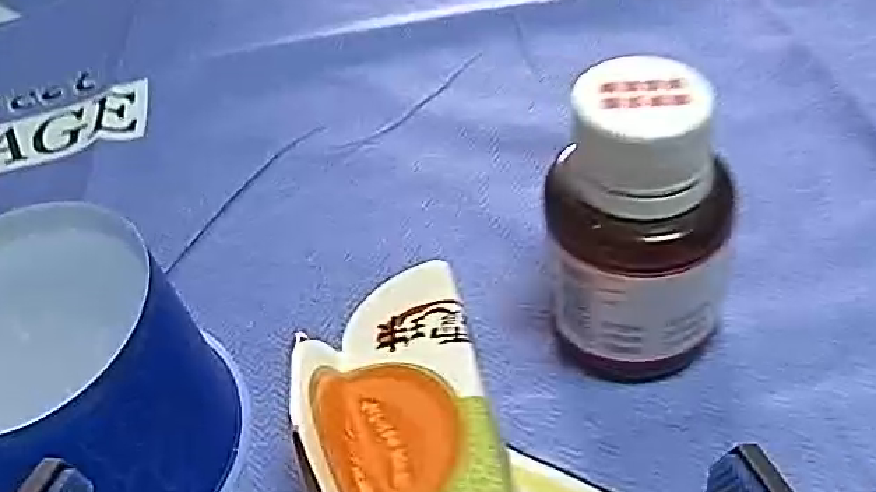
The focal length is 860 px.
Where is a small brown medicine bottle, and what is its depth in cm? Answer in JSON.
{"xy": [636, 189], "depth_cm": 17.0}
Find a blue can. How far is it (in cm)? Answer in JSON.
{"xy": [38, 340], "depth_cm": 16.9}
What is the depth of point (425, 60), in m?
0.319
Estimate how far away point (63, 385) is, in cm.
15.9
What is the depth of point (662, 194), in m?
0.170
